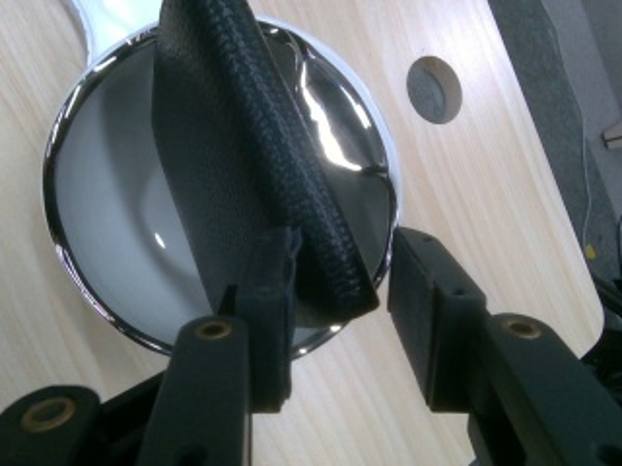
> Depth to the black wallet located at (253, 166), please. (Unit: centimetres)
approximately 9.5 cm
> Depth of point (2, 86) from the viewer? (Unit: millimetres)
approximately 199 mm
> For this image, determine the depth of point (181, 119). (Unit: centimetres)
approximately 14.9 cm
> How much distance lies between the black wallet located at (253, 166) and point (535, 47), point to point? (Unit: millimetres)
approximately 1622 mm
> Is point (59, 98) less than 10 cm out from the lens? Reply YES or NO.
NO
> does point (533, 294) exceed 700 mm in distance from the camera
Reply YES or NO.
NO
